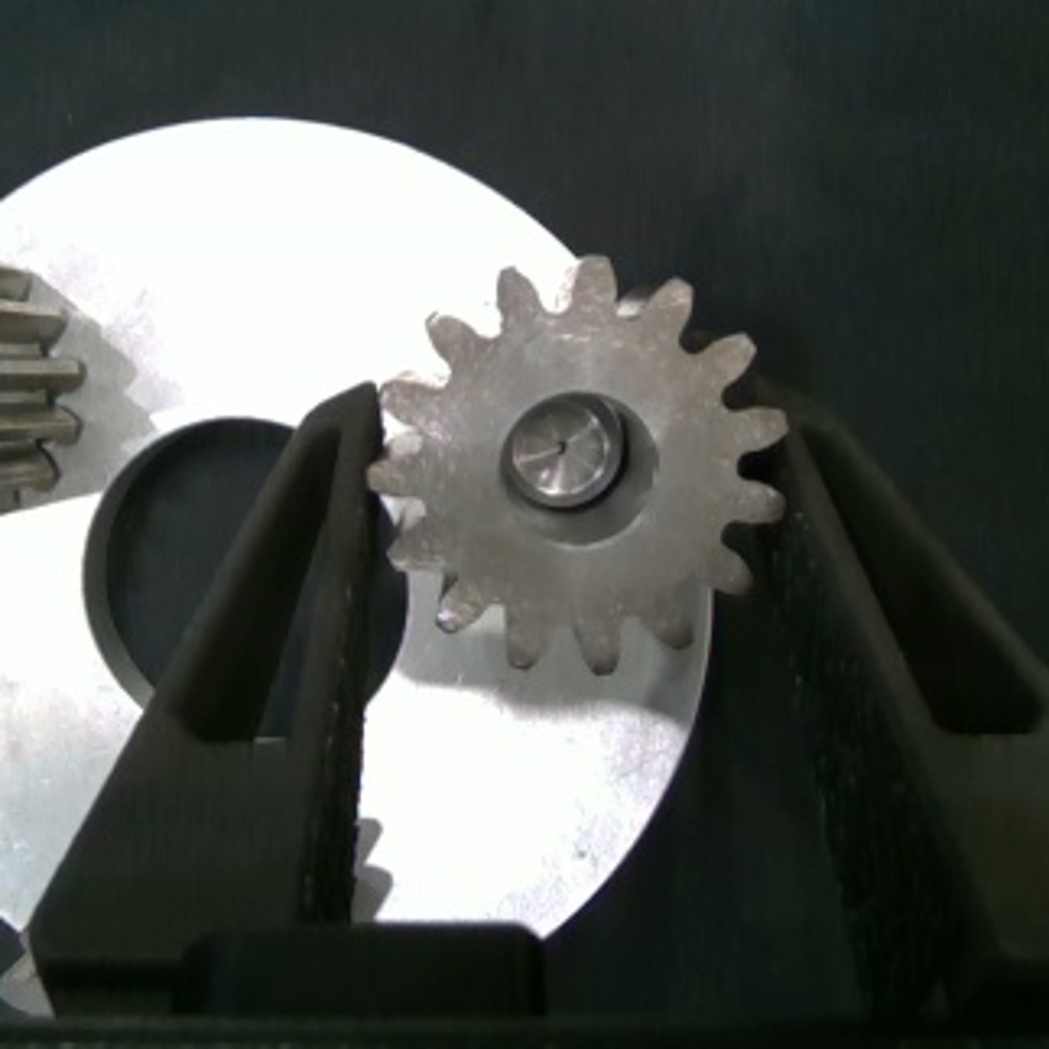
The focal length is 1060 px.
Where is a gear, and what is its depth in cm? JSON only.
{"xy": [566, 453], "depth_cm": 10.9}
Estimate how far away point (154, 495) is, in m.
0.164
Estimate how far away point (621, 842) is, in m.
0.152
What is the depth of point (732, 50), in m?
0.150
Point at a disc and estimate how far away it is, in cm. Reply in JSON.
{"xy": [258, 248], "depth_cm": 15.0}
